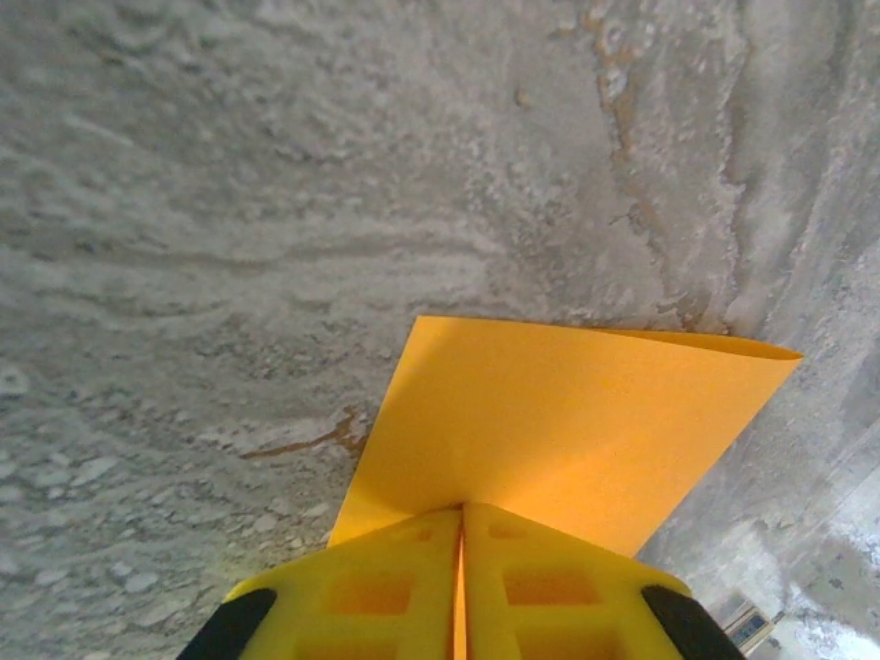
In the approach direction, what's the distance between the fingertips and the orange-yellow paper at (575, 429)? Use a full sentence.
Ignoring sideways offset, the orange-yellow paper is ahead of the fingertips along the gripper's pointing direction by 0.8 cm.
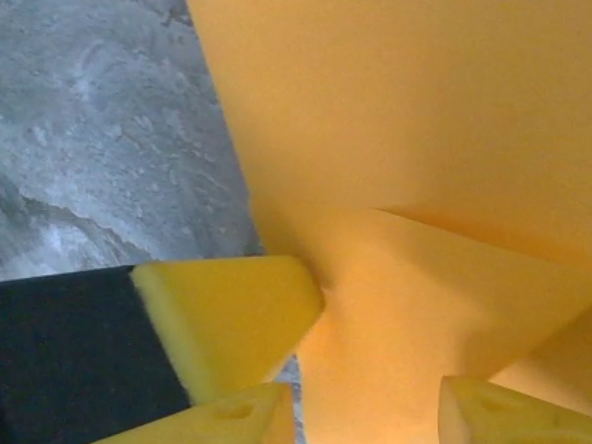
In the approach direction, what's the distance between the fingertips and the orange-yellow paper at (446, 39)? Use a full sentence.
Ignoring sideways offset, the orange-yellow paper at (446, 39) is ahead of the fingertips along the gripper's pointing direction by 1.6 cm.
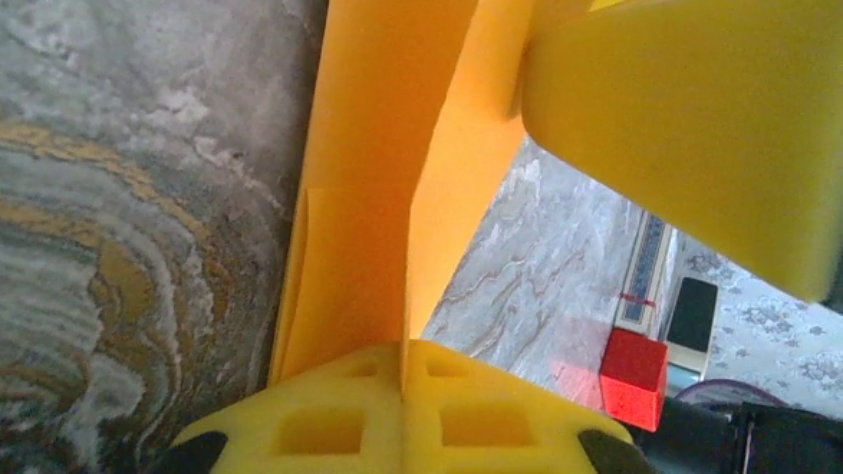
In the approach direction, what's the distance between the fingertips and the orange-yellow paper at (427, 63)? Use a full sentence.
Ignoring sideways offset, the orange-yellow paper at (427, 63) is ahead of the fingertips along the gripper's pointing direction by 0.9 cm.
